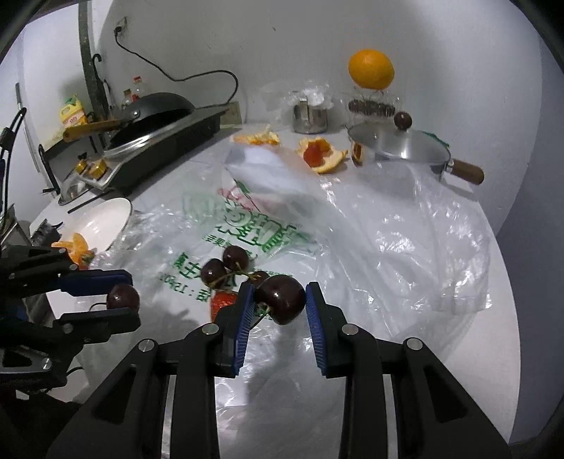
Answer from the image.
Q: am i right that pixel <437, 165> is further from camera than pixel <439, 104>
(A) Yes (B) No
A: (B) No
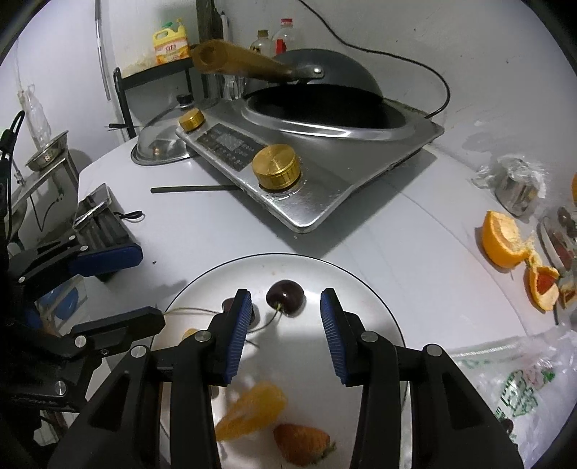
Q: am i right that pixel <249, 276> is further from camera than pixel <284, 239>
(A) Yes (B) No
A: (B) No
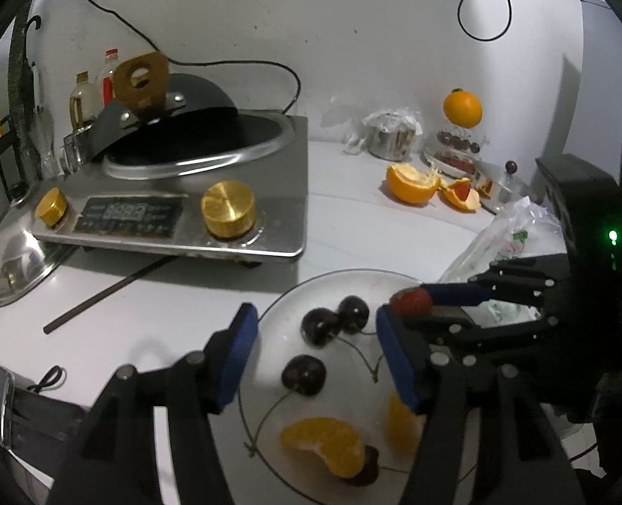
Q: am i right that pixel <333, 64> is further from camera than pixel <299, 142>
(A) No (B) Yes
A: (B) Yes
